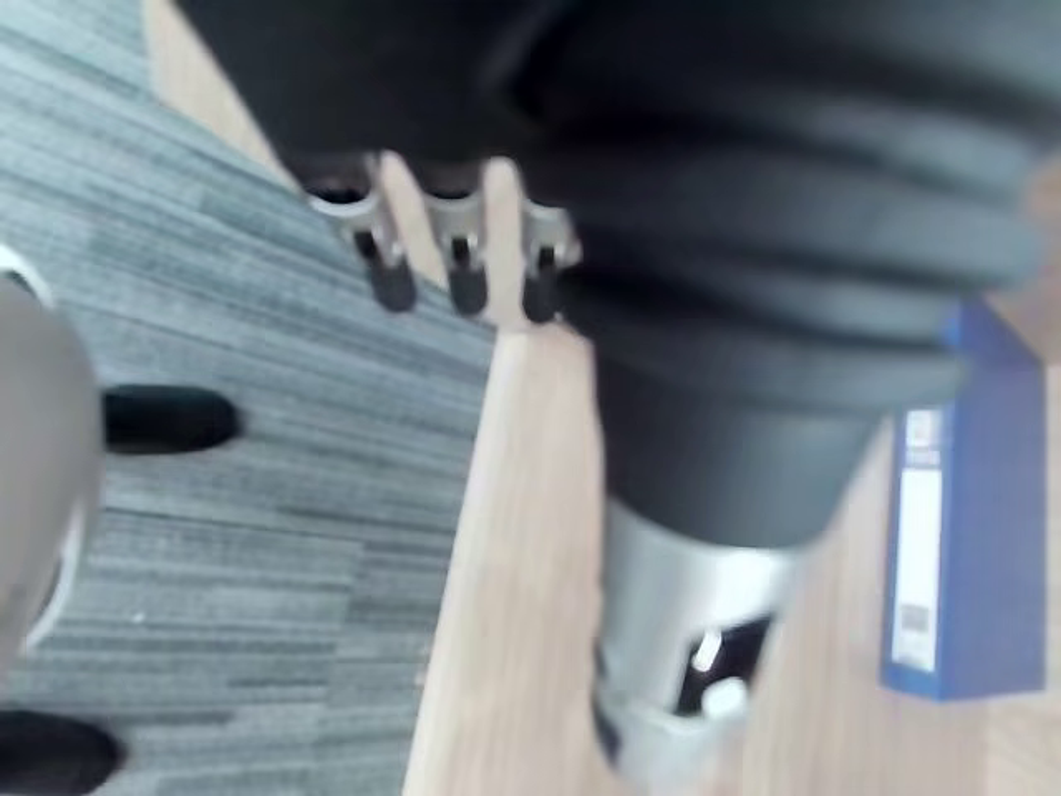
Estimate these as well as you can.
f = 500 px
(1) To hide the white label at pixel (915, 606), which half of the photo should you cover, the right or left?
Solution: right
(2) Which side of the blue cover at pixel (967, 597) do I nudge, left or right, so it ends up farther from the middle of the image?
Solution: left
